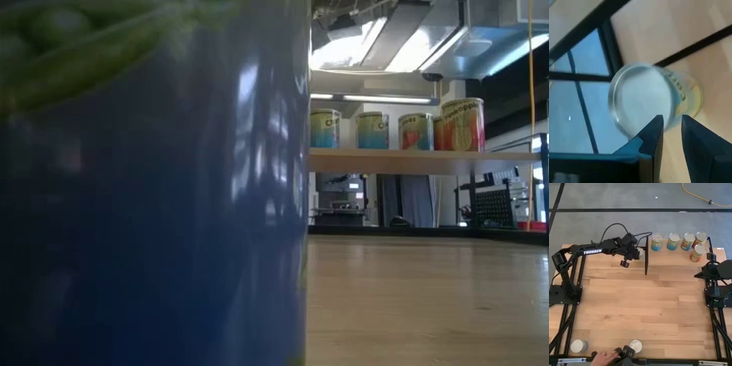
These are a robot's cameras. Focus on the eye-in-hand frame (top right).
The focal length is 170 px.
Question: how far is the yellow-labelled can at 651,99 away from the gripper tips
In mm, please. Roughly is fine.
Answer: My estimate: 34mm.

